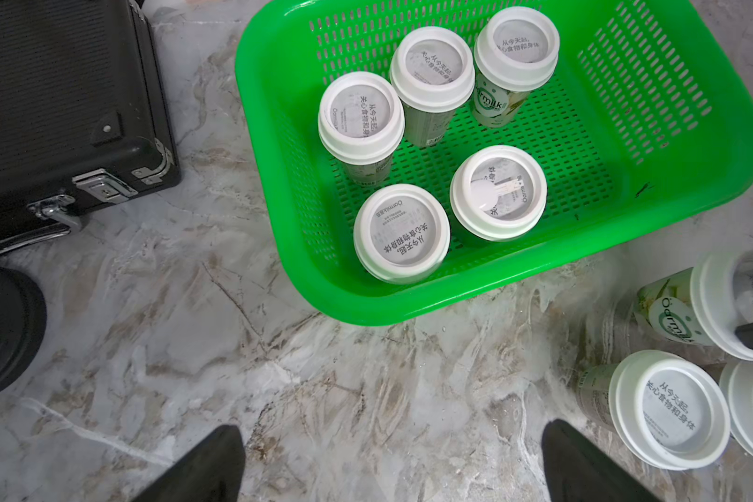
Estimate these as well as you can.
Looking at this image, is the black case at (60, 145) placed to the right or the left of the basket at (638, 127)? left
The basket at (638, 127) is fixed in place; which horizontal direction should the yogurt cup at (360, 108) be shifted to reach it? right
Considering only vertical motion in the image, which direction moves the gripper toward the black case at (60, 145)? up
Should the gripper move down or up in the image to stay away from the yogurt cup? down
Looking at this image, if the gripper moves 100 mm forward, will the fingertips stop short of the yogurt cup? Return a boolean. true
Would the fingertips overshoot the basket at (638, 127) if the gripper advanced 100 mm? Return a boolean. false
